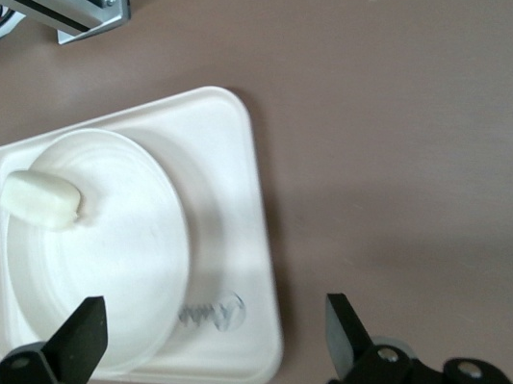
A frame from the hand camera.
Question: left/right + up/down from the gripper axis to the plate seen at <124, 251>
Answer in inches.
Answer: 3.4 to the left, 1.2 down

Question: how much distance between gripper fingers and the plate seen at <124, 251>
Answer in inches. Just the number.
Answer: 7.0

